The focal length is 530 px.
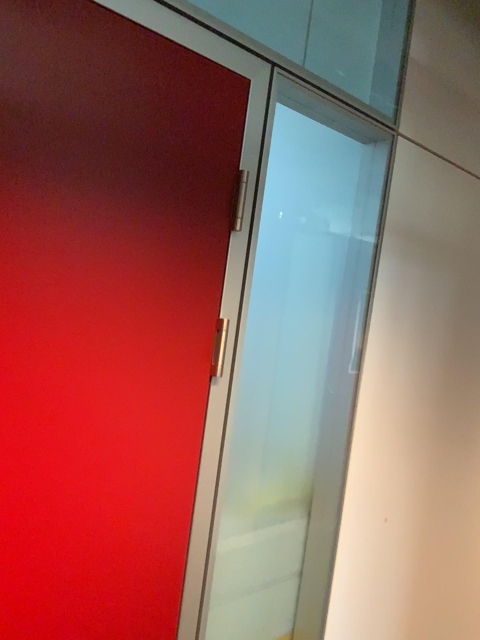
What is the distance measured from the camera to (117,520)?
99 cm

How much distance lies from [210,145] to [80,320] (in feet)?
1.39

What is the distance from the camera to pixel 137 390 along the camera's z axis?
0.99 m

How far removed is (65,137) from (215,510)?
2.64 ft

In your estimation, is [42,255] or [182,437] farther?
[182,437]

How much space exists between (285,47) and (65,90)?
1.24 meters

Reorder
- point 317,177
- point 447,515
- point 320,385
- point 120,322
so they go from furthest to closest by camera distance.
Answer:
point 447,515
point 320,385
point 317,177
point 120,322

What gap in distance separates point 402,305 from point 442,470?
0.70 metres

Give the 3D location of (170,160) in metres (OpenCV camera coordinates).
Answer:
(-0.13, -0.28, 0.98)

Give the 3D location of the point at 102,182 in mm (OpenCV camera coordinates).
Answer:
(-228, -218, 889)

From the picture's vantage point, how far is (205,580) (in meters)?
1.17

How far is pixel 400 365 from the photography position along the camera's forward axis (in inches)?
62.1

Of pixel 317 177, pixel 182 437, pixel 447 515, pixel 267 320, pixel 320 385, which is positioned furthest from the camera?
pixel 447 515

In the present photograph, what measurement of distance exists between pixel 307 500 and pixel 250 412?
1.32ft

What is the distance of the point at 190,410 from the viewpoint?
108 cm

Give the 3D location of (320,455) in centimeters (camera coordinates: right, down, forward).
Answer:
(23, 41, 152)

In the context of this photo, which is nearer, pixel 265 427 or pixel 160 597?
pixel 160 597

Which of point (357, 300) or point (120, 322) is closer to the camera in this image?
point (120, 322)

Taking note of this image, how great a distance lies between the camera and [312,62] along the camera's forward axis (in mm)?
1744

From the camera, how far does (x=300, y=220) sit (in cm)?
138

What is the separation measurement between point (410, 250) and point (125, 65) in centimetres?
98

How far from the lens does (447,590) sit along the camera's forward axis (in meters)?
2.01

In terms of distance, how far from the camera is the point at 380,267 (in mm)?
1472
